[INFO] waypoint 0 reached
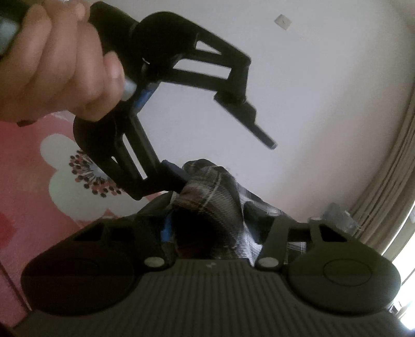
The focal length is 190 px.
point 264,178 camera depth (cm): 106
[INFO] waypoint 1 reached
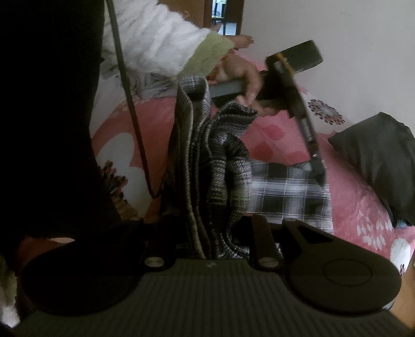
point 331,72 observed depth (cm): 102
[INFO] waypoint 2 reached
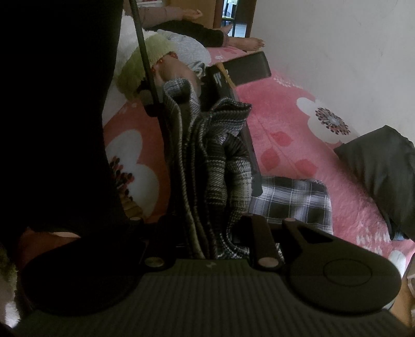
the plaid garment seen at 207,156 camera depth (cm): 10
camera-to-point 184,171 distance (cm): 10
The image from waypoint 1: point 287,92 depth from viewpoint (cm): 21
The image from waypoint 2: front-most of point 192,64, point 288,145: point 288,145
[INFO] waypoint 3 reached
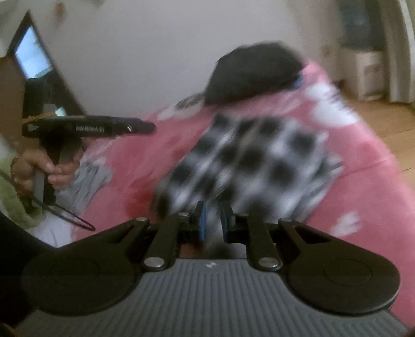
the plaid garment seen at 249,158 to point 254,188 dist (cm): 5
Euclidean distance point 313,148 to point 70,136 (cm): 32
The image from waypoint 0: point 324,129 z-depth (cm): 97
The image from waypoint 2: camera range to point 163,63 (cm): 22
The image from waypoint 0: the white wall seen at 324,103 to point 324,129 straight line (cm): 15
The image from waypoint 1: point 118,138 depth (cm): 39
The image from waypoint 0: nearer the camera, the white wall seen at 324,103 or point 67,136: point 67,136
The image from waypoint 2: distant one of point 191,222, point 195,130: point 195,130
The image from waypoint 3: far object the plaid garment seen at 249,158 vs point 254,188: plaid garment seen at 249,158
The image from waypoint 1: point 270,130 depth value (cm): 40
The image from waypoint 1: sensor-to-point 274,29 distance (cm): 125
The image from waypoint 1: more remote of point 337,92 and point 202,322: point 337,92
